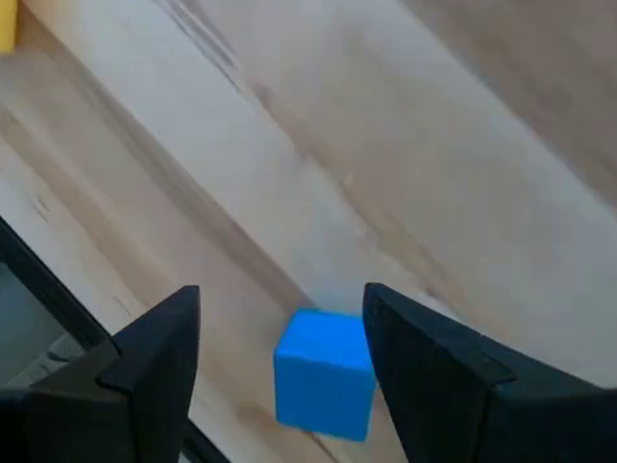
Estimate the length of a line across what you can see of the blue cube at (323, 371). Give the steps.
Real span ≈ 4.1 cm
Opposite edges: (316, 433), (331, 312)
Span in pixels = √((331 - 316)² + (433 - 312)²) = 122 px
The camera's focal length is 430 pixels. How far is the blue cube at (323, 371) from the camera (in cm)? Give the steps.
Depth = focal length × real span / span in pixels = 430 × 4.1 / 122 = 14.5 cm
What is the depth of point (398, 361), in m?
0.09
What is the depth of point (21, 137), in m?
0.19
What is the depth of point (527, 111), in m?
0.12
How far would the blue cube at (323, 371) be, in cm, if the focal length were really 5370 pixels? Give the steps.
Depth = focal length × real span / span in pixels = 5370 × 4.1 / 122 = 180.5 cm
